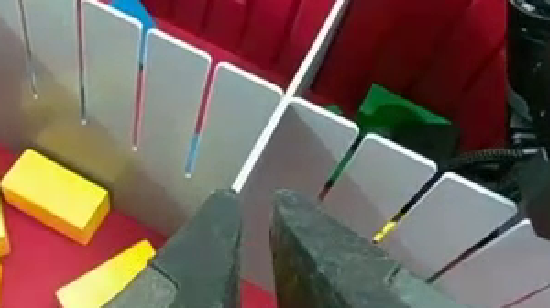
one of the yellow blocks width (real):
35 millimetres
depth at the yellow blocks:
350 millimetres
the yellow blocks actual length:
63 millimetres
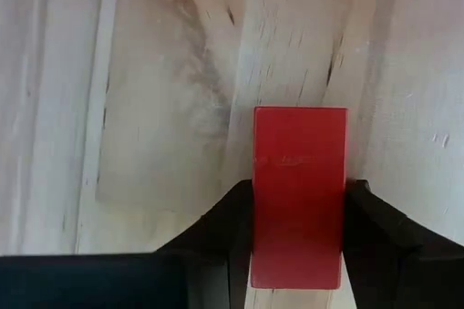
the red block width (real):
27 millimetres
depth at the red block:
90 millimetres
the red block actual length:
56 millimetres
